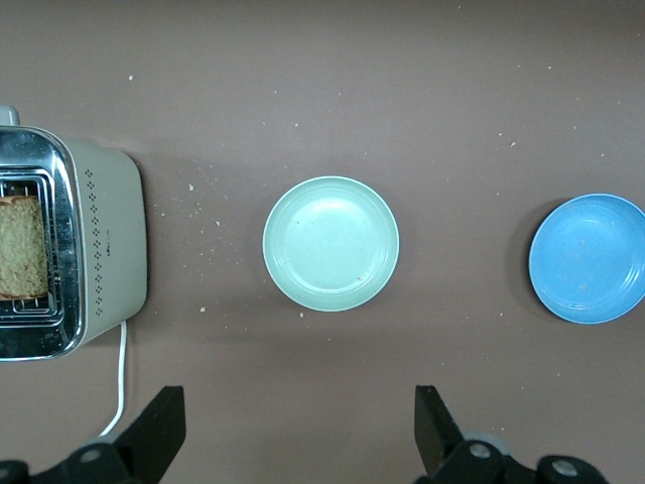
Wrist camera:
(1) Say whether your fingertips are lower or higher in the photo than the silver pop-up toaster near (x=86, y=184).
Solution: Lower.
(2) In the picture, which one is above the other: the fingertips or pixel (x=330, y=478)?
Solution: The fingertips.
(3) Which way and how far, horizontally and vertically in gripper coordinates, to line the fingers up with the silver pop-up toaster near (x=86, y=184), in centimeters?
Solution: Left by 25.2 centimeters; up by 10.7 centimeters.
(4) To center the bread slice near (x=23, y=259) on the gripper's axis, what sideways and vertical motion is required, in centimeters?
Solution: Left by 30.1 centimeters; up by 2.8 centimeters.
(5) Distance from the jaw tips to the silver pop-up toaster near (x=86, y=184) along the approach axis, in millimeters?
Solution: 269 millimeters.
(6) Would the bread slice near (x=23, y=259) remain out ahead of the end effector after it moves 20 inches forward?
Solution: No.
